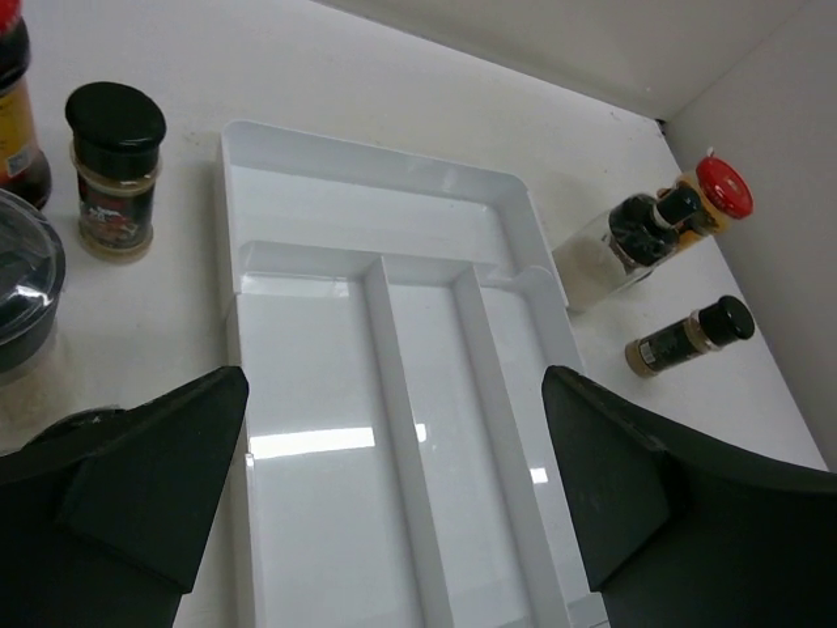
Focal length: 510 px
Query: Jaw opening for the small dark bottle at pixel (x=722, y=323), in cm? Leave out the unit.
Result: 3.3
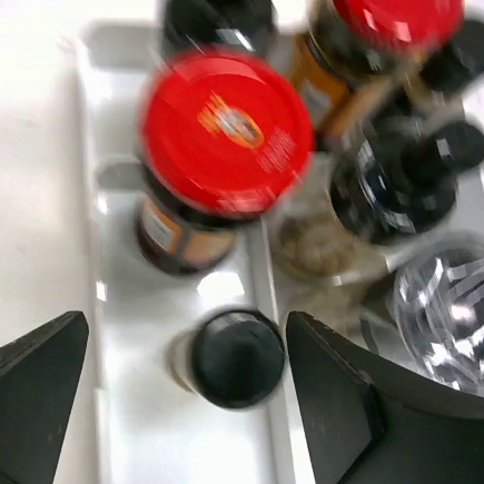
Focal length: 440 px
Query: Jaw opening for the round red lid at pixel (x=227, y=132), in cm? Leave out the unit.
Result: 6.2
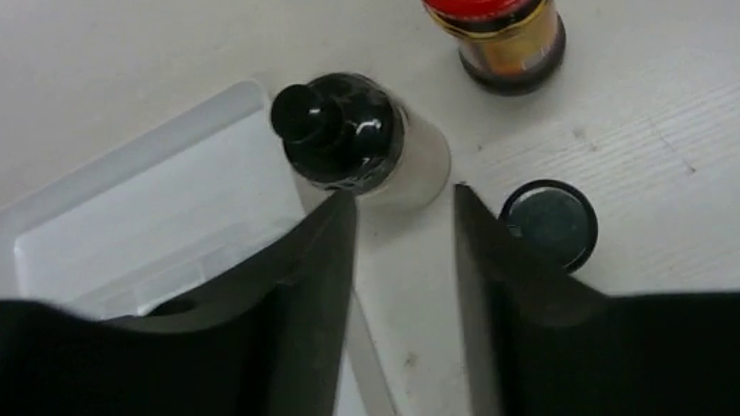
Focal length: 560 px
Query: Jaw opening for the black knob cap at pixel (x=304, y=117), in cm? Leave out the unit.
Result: 3.1
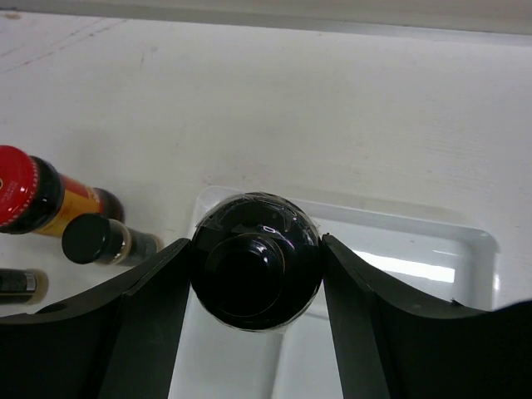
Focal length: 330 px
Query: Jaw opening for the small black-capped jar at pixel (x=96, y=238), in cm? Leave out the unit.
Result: 3.8
